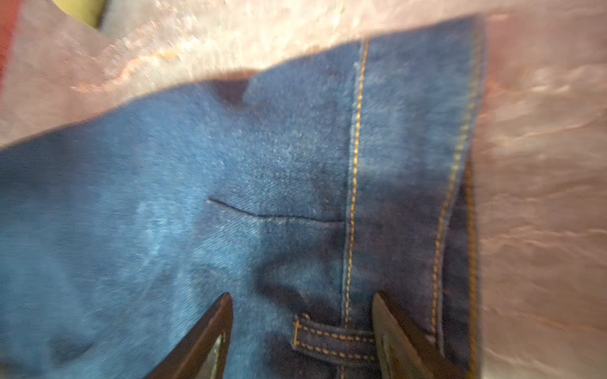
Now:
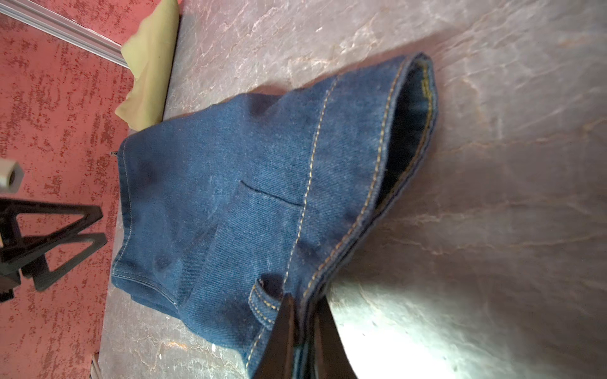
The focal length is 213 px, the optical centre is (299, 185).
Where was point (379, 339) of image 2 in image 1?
out of view
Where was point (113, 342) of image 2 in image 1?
out of view
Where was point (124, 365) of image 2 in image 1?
out of view
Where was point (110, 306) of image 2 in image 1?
out of view
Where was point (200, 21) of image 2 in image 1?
out of view
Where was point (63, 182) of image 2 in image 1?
out of view
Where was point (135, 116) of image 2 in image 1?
out of view
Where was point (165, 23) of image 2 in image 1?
out of view
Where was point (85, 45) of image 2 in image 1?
out of view
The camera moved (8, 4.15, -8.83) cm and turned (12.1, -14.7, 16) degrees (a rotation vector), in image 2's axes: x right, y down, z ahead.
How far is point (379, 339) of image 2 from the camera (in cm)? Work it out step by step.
Same point in image 1: out of view, so can't triangulate
Depth ~ 12.5 cm
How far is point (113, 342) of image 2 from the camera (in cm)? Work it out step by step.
Same point in image 1: out of view, so can't triangulate
Depth ~ 43.5 cm
